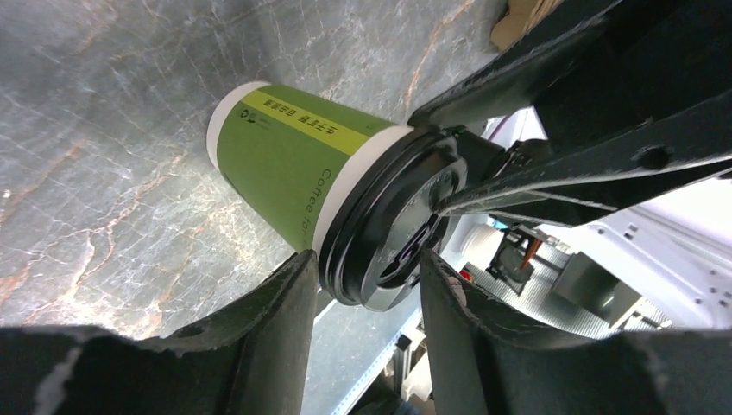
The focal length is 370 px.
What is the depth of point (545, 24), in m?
0.153
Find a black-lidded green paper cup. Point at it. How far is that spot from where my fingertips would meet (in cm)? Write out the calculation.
Where the fingertips would meet: pixel (367, 255), depth ≈ 14.9 cm
Black-lidded green paper cup: pixel (284, 164), depth ≈ 15.8 cm
Ahead = object depth − fingertip depth = 15.8 − 14.9 = 0.9 cm
Right of the fingertips ≈ -3.5 cm
Down from the fingertips ≈ -3.7 cm
Total distance = √(ahead² + right² + down²) = √(0.9² + (-3.5)² + (-3.7)²) = 5.2 cm
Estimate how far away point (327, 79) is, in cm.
24.7
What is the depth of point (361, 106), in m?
0.291
